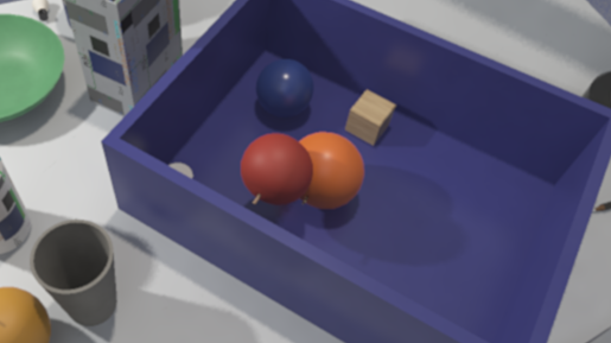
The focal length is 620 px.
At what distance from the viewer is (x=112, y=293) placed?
0.54 meters

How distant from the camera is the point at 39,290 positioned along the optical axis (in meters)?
0.58

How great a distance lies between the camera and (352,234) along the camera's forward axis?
0.66 m

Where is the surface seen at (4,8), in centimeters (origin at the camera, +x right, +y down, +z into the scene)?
(-40.1, -21.7, 78.9)

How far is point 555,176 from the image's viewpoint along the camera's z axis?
718 millimetres

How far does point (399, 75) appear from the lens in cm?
71.9

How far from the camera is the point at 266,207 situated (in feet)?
2.18

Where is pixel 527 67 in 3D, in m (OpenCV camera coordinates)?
(0.282, -0.134, 0.832)

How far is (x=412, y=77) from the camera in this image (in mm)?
712

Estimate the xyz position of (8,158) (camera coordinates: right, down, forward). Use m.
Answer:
(-0.330, -0.014, 0.662)

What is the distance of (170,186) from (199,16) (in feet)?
1.18

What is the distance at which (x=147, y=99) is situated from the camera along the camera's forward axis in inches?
22.78

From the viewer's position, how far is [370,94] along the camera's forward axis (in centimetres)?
72.0
